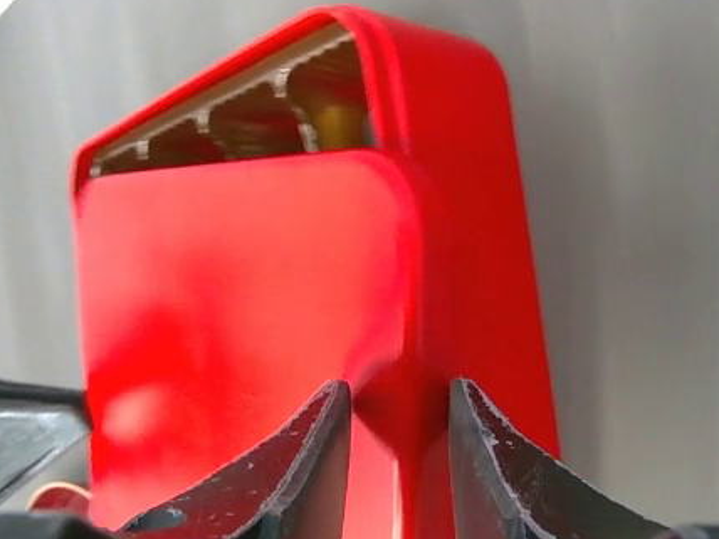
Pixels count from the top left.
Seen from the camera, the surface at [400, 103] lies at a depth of 0.165 meters.
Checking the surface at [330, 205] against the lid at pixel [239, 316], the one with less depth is the surface at [330, 205].
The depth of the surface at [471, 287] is 0.168 meters.
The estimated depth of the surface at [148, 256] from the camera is 0.227 meters.
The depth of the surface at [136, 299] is 0.234 meters.
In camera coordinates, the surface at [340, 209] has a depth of 0.153 meters.
